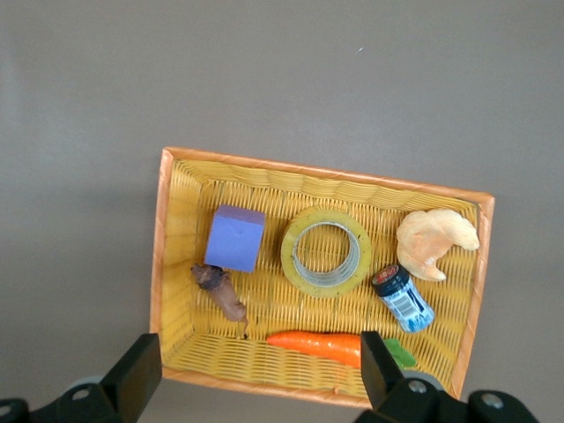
pixel x=427, y=377 distance to camera (mm):
433
pixel x=25, y=139 depth (from camera) (mm):
453
depth to pixel x=354, y=352 (mm):
451
pixel x=532, y=77 z distance from camera (mm):
440
pixel x=529, y=281 depth estimate (mm):
472
depth at pixel x=267, y=350 (mm):
469
pixel x=281, y=344 depth estimate (mm):
465
